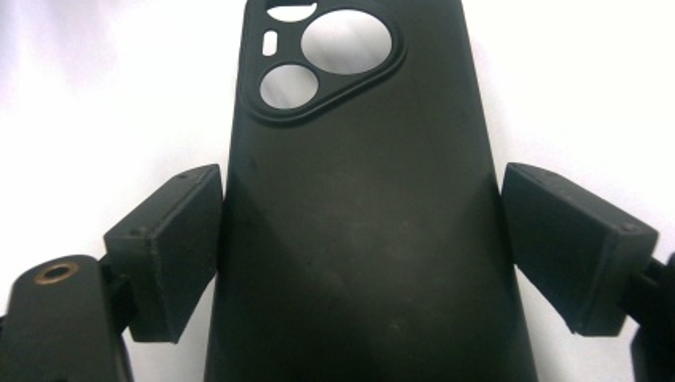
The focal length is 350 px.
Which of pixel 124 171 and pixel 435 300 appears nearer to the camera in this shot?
pixel 435 300

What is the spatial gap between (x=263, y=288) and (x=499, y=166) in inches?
3.70

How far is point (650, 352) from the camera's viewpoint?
5.8 centimetres

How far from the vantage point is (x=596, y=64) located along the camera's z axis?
0.141m

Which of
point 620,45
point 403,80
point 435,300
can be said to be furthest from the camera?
point 620,45

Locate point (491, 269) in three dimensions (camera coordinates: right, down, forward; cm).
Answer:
(3.4, 1.8, 7.7)

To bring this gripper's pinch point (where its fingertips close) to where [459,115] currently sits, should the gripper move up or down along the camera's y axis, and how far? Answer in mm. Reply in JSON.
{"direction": "up", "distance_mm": 27}

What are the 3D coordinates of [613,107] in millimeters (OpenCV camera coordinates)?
(106, -32, 132)

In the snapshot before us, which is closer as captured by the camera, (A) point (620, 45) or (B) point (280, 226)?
(B) point (280, 226)

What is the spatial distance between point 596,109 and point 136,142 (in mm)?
182

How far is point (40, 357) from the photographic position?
4.2 cm

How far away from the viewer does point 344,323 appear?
0.072m

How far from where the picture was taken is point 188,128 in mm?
142

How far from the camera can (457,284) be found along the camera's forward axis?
0.246 ft

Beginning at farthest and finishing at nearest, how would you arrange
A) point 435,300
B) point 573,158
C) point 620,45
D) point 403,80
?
point 620,45 > point 573,158 > point 403,80 > point 435,300

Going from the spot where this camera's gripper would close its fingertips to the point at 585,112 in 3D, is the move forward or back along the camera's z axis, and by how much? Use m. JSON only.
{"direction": "forward", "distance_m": 0.019}

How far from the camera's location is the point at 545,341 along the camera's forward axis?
0.095m

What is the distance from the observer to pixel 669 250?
10.8 centimetres

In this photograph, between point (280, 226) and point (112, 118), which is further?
point (112, 118)

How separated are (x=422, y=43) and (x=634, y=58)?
0.104 m

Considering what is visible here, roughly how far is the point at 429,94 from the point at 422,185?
0.091 feet

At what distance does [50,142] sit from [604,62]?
0.763 feet

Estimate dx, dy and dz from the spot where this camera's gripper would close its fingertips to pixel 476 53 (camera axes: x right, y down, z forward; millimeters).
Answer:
(51, -65, 35)

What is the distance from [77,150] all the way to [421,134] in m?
0.139

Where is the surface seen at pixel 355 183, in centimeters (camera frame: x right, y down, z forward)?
(0.5, -0.2, 8.5)

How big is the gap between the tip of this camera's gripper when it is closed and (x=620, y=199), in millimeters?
87

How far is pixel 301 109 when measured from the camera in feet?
0.298
